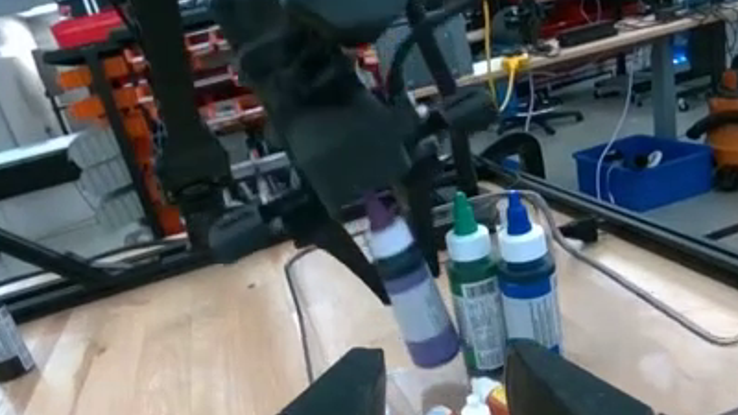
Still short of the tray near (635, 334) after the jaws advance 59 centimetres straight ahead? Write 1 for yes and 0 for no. 0
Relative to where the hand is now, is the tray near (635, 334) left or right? Relative to the gripper, the tray near (635, 334) is on the right.
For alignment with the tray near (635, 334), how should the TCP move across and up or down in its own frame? The alignment correction needed for the tray near (635, 334) in the gripper frame is 15.0 centimetres to the right and 12.8 centimetres down.
